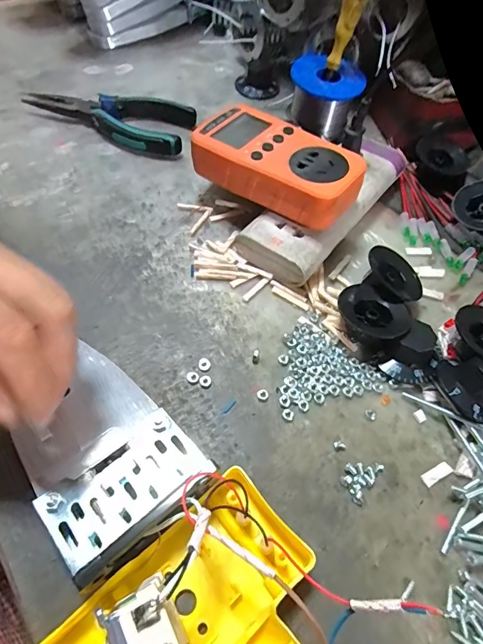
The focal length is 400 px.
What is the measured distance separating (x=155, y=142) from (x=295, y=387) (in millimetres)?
260

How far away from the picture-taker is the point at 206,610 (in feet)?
0.634

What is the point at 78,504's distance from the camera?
19.4cm

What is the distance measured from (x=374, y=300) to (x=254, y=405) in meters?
0.110

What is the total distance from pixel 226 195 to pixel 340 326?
0.499 feet

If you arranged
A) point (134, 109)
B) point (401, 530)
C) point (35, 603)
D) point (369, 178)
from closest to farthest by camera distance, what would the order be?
point (35, 603) → point (401, 530) → point (369, 178) → point (134, 109)

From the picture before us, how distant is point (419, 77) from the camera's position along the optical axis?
40.5 centimetres

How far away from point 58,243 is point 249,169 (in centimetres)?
15.5

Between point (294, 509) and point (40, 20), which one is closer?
point (294, 509)

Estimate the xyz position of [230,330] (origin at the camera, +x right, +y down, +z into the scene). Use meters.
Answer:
(-0.008, 0.006, 0.281)

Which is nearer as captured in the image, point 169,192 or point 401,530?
point 401,530

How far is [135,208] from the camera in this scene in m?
0.334

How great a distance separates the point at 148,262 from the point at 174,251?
2.2 cm

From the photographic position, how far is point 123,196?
33.8 cm

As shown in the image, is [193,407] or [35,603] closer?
[35,603]

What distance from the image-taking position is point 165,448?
0.698 feet

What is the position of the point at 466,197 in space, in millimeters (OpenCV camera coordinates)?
(191, -106, 339)

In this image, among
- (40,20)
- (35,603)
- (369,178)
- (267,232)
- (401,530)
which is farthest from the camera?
(40,20)

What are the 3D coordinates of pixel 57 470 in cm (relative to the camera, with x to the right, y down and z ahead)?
(-9.4, 7.6, 20.5)

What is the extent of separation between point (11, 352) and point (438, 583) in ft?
0.781

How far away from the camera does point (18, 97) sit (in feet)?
1.293

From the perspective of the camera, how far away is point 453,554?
220mm

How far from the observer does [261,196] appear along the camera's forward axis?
0.299 m
